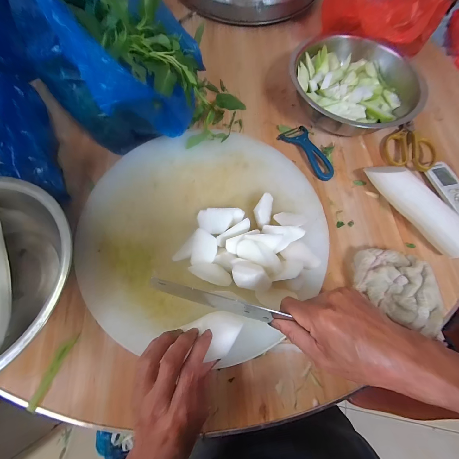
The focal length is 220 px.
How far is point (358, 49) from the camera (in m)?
0.44
